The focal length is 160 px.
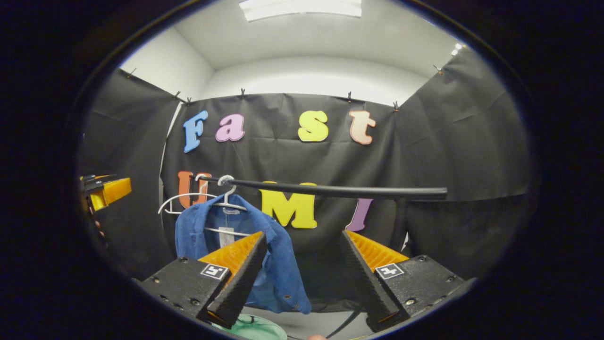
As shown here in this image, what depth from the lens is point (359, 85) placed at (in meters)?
1.39

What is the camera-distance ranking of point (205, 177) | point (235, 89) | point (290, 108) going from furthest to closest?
point (235, 89)
point (290, 108)
point (205, 177)

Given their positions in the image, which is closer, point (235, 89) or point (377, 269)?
point (377, 269)

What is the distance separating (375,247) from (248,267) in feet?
0.34

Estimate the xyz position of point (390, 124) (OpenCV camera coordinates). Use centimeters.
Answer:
(65.3, -41.2, 93.8)

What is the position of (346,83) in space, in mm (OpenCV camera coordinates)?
(486, -1168, 1387)

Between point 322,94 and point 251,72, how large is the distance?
4.224ft

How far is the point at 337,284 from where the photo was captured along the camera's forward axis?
0.79 metres

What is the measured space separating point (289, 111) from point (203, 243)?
37.60 inches

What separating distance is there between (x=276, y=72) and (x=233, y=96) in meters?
0.99

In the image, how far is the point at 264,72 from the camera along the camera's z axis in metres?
1.50

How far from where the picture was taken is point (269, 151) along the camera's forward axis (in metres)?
0.87

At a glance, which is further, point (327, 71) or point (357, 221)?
point (327, 71)

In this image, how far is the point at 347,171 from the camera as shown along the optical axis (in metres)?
0.87

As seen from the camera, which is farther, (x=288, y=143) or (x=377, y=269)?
(x=288, y=143)

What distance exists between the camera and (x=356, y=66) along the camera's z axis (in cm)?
146.6

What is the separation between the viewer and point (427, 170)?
63.5 centimetres

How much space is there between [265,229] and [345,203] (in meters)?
0.59

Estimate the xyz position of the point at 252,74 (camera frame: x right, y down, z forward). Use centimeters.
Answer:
(-67.6, -148.1, 149.3)

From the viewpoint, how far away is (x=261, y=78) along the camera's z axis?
1.47 metres

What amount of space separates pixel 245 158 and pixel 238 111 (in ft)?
1.36

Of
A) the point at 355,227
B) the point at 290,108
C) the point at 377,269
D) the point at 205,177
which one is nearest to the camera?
the point at 377,269

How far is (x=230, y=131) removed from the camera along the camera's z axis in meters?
0.87
